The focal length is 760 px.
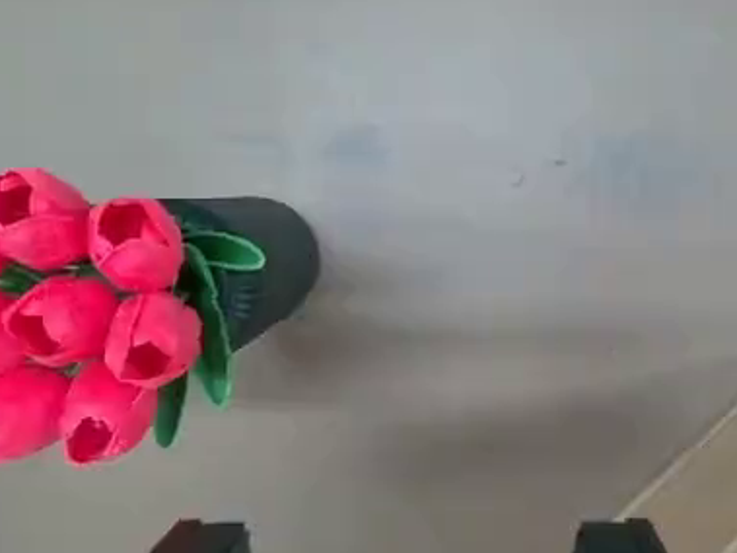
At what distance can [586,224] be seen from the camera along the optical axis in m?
0.570

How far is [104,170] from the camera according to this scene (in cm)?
61.4

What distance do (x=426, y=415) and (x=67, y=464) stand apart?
0.977 feet

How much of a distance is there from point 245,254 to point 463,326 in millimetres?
283

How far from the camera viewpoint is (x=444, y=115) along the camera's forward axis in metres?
0.576

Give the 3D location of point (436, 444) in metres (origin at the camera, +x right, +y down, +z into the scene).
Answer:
(0.056, 0.136, 0.604)

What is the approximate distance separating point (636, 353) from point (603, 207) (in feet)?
0.391

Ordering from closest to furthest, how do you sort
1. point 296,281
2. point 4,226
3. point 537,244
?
point 4,226
point 296,281
point 537,244

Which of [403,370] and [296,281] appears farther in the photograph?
[403,370]

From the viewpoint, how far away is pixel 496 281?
1.915 feet

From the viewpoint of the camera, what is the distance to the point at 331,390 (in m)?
0.610

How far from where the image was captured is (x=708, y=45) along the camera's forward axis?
544 mm

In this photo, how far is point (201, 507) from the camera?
2.079 ft

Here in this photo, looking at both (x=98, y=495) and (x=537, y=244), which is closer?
(x=537, y=244)

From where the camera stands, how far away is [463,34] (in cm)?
56.8

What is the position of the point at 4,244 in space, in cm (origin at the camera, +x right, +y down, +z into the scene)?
(-11.8, -1.0, 26.5)

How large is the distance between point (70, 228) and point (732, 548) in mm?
413

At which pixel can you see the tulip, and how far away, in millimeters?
(26, 322), 274 millimeters
